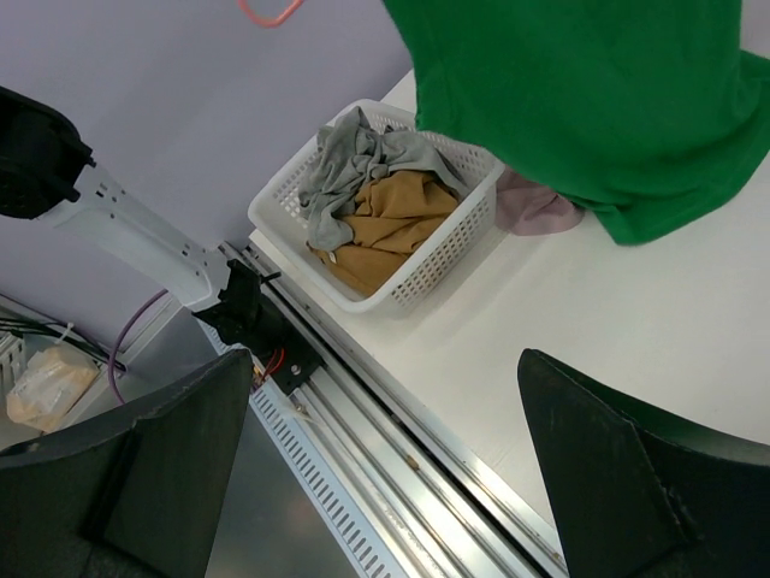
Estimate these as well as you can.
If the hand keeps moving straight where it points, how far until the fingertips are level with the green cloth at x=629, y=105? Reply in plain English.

In the gripper's forward direction, the gap from the tips to the green cloth at x=629, y=105 measures 0.309 m.

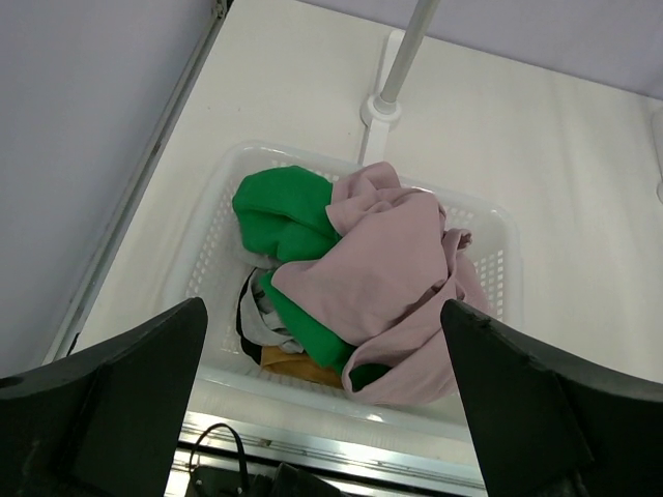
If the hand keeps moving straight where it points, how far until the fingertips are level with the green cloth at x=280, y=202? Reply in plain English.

In the gripper's forward direction, the gap from the tips to the green cloth at x=280, y=202 measures 0.210 m.

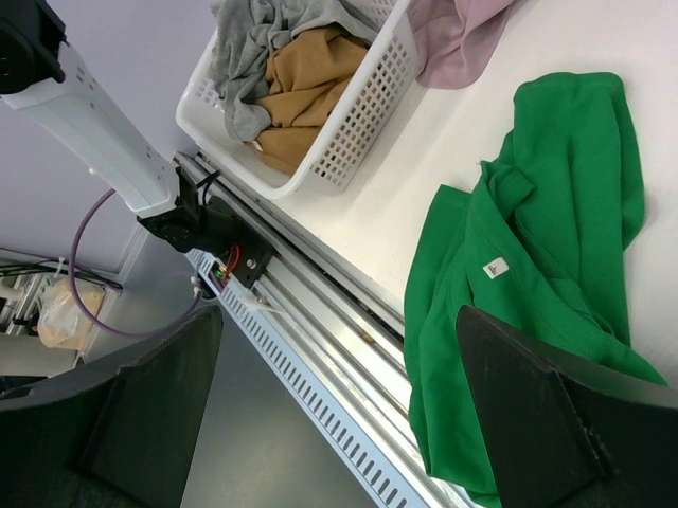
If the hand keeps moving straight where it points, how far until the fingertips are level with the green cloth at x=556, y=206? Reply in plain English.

In the gripper's forward direction, the gap from the tips to the green cloth at x=556, y=206 measures 0.168 m.

